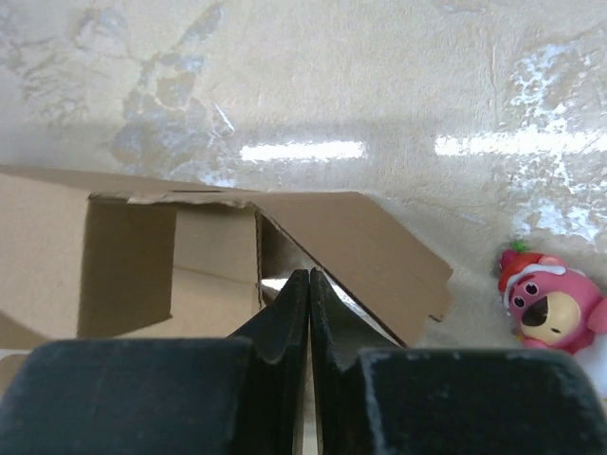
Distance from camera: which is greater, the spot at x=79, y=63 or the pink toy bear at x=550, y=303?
Of the spot at x=79, y=63 and the pink toy bear at x=550, y=303, the one farther from the camera is the spot at x=79, y=63.

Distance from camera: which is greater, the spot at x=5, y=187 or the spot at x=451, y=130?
Of the spot at x=5, y=187 and the spot at x=451, y=130, the one farther from the camera is the spot at x=451, y=130.

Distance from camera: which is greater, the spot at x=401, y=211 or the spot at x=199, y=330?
Of the spot at x=401, y=211 and the spot at x=199, y=330, the one farther from the camera is the spot at x=199, y=330.

